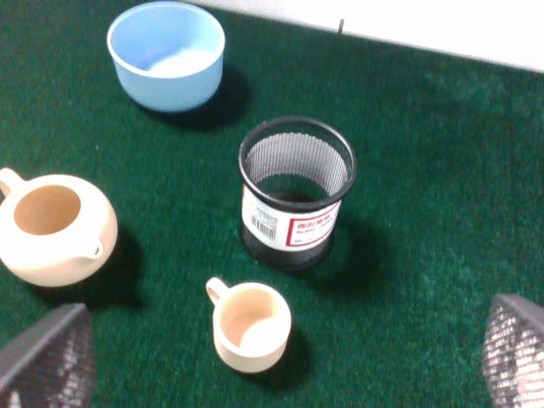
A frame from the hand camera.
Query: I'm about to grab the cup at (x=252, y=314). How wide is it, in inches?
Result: Approximately 2.2in.
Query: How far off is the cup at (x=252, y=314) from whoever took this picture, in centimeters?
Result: Roughly 40.7cm.
